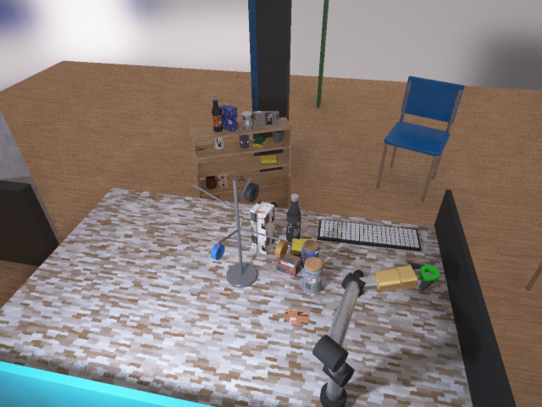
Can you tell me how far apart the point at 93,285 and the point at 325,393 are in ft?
3.100

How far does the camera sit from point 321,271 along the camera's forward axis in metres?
1.342

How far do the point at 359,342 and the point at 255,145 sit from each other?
1.691 m

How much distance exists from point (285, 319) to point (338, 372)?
0.396 metres

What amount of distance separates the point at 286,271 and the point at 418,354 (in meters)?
0.540

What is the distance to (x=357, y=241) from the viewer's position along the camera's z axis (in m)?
1.620

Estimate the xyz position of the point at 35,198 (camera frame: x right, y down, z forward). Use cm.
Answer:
(-140.6, -2.8, 226.1)

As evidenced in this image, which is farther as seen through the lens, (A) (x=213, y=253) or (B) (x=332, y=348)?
(A) (x=213, y=253)

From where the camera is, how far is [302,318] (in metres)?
1.330

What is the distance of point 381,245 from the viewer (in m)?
1.602

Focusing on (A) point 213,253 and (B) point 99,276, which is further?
(B) point 99,276

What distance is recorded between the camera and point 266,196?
2.920 metres

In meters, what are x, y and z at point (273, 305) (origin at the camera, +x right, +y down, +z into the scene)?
(0.011, 0.371, 1.374)

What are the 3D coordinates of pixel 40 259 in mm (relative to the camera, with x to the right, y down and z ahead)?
(-1535, 375, 2515)

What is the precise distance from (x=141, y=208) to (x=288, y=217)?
0.750 m

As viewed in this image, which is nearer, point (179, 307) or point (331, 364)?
point (331, 364)

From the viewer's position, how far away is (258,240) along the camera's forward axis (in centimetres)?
154.7

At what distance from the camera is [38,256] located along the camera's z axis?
8.186 ft

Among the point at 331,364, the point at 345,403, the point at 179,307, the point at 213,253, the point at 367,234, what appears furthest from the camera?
the point at 367,234

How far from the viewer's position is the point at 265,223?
1.471m

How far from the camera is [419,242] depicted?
5.294 ft

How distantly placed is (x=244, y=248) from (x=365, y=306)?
1.787 feet

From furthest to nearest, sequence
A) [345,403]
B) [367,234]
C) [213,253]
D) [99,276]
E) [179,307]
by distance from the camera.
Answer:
[367,234]
[99,276]
[179,307]
[213,253]
[345,403]
